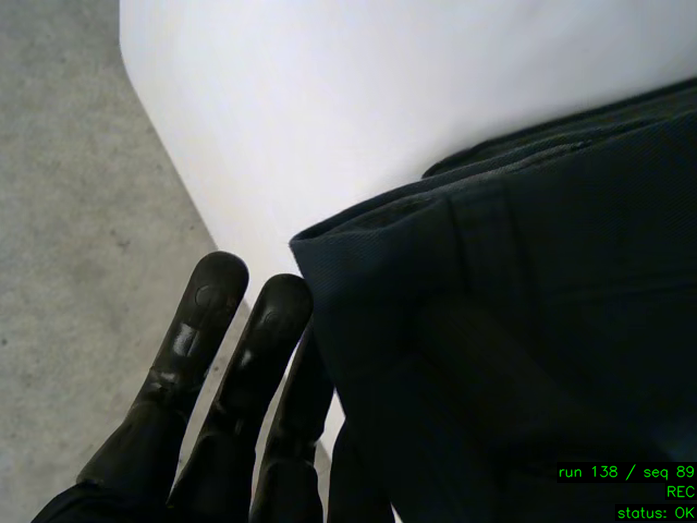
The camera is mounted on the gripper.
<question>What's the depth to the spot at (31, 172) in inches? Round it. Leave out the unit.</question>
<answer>20</answer>
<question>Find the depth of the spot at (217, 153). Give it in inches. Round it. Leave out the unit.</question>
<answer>18</answer>
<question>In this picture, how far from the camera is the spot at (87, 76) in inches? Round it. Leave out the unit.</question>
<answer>23</answer>
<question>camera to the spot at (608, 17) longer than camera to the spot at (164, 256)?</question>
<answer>Nope.</answer>
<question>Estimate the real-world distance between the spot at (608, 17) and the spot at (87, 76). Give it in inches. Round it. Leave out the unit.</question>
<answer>25</answer>
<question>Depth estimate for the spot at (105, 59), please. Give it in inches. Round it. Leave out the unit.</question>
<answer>23</answer>
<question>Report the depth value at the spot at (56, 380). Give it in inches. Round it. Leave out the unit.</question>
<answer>19</answer>
